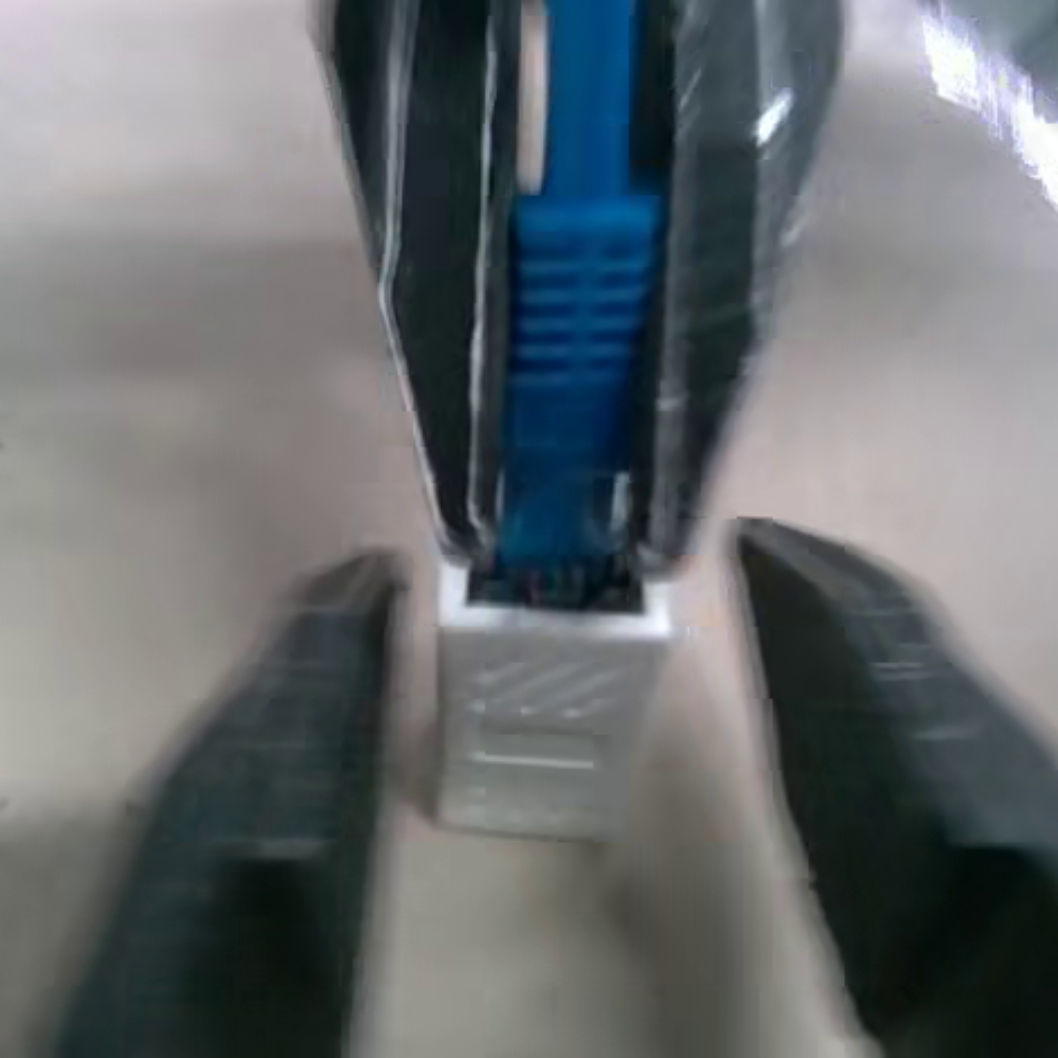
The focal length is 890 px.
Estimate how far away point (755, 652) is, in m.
0.097
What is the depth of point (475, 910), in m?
0.086
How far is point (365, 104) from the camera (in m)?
0.061
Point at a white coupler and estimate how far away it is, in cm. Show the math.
Position in the image: (553, 699)
Edge pixels: (439, 698), (638, 716)
Size in pixels = √((638 - 439)² + (716 - 698)²) = 200 px
True size ≈ 2.0 cm
Distance = focal length × true size / size in pixels = 890 × 2.0 / 200 = 8.9 cm
